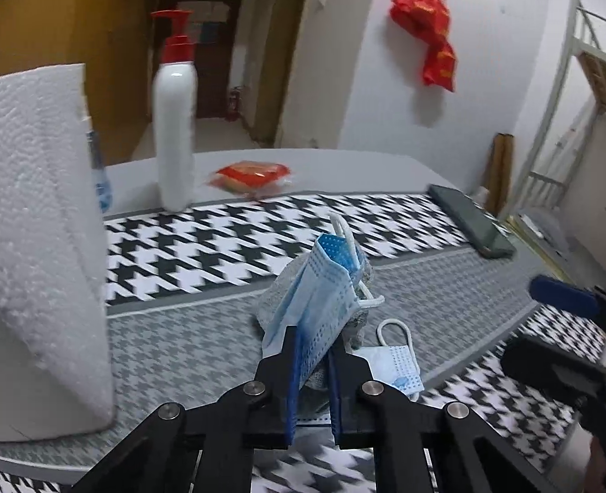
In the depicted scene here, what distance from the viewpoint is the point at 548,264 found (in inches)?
36.53

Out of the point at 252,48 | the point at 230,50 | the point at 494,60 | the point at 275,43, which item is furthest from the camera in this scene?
the point at 230,50

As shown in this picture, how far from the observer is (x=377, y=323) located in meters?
0.19

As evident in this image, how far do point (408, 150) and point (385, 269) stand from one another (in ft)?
4.82

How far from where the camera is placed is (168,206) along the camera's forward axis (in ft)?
0.83

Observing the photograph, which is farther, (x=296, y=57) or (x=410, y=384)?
(x=296, y=57)

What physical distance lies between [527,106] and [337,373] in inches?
101.81

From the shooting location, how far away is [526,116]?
1533 mm

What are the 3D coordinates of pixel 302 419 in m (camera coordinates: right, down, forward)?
(-0.001, 0.093, 0.129)

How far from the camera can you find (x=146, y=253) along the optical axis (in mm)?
213

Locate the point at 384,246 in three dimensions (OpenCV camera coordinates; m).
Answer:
(0.081, 0.000, 0.271)

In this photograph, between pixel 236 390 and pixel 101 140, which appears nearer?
pixel 236 390

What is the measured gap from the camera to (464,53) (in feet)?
3.70

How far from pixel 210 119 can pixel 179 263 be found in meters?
3.68

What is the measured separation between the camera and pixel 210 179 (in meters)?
0.32

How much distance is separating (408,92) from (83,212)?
1.51m

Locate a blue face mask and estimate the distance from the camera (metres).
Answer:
(314, 299), 0.107 metres

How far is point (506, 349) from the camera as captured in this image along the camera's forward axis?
76mm
